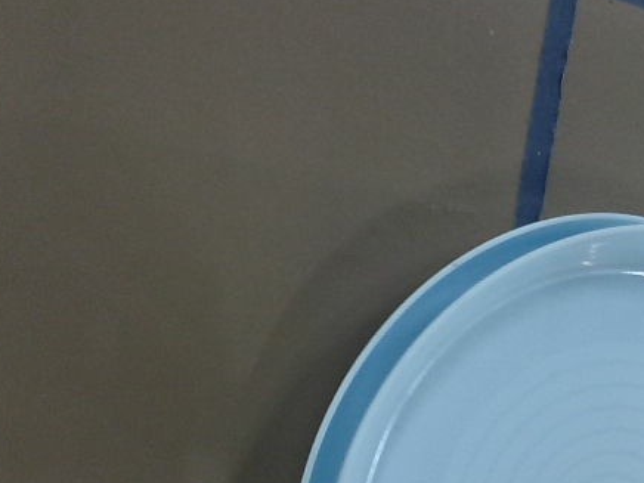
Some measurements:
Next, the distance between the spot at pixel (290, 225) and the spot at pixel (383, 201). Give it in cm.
approximately 2.8 cm
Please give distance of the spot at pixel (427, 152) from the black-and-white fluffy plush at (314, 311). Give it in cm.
not visible
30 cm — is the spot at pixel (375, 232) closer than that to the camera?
yes
